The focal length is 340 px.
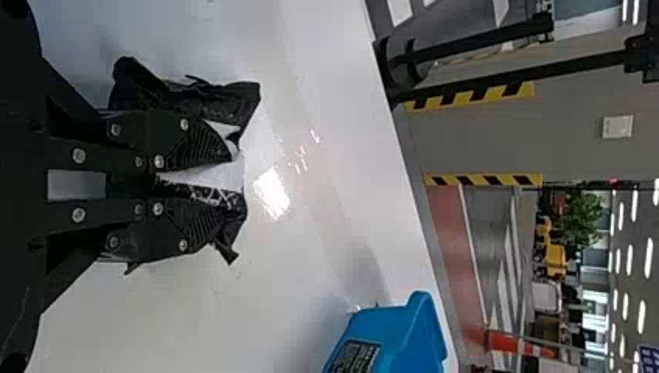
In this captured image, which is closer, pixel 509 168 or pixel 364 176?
pixel 364 176

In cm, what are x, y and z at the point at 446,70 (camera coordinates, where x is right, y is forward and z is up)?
(90.7, 260.0, 89.1)

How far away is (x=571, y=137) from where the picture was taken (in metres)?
1.977

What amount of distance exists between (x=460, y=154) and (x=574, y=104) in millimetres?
710

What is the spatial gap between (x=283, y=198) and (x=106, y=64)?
158 millimetres

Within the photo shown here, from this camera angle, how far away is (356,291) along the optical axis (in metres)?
0.373

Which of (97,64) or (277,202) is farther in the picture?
(277,202)

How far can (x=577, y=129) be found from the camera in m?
1.939

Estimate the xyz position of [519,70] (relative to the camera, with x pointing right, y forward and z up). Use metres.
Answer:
(0.711, 1.249, 0.430)

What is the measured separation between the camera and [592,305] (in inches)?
265.21

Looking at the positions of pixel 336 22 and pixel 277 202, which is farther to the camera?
pixel 336 22

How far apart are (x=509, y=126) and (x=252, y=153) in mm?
2221

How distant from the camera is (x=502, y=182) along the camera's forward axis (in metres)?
2.337

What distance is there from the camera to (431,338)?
35.8 centimetres

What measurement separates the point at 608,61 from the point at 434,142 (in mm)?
1310

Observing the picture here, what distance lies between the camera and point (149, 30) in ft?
0.677

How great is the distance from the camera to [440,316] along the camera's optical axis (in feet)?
1.924
